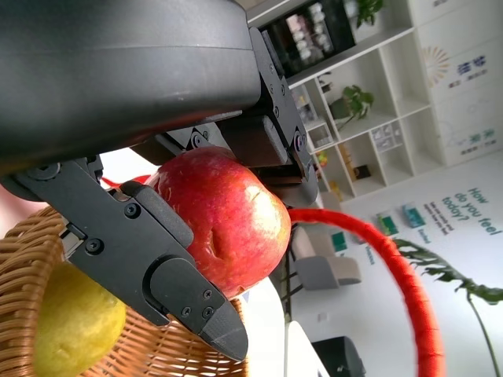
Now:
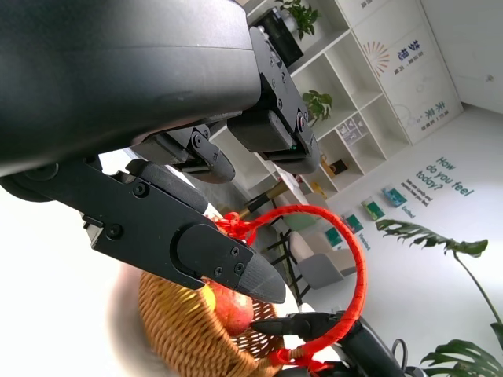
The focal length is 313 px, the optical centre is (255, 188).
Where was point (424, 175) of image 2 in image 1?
[450, 202]
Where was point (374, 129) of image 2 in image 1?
[410, 141]
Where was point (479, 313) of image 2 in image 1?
[476, 362]
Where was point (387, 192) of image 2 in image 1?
[406, 210]
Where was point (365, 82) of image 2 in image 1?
[413, 90]
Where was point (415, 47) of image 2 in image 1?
[480, 63]
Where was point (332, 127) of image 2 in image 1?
[367, 129]
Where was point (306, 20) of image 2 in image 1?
[369, 7]
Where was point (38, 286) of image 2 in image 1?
out of view
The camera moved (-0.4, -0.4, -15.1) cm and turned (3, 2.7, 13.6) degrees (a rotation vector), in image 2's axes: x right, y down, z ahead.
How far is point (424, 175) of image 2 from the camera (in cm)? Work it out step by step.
In image 1: (450, 202)
Lens distortion: small
Corrected for the turn = (450, 202) rotated by (-3, -2.7, -13.6) degrees = (430, 174)
Shift in x = 430 - 424 = 6 px, too small to triangulate
Depth ≈ 335.6 cm
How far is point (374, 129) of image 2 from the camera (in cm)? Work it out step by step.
In image 1: (410, 141)
Lens distortion: small
Corrected for the turn = (410, 141) rotated by (-3, -2.7, -13.6) degrees = (378, 126)
Shift in x = 378 - 374 = 4 px, too small to triangulate
Depth ≈ 391.9 cm
